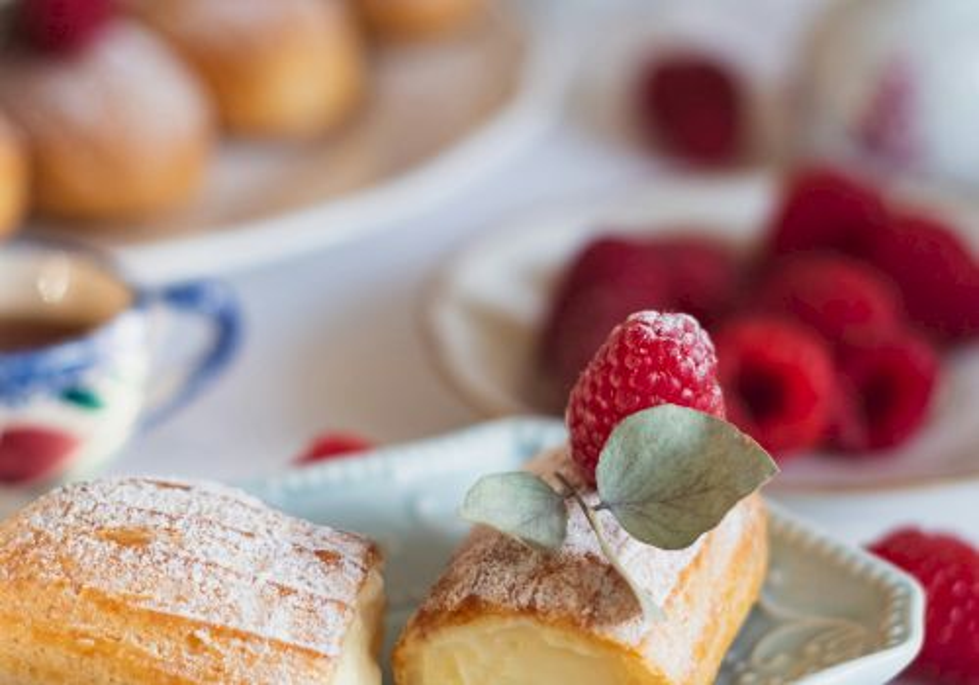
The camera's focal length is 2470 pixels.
The fresh red raspberry at (641,378) — how wide is it in reality? Reply in plain English.
Approximately 2.0 cm.

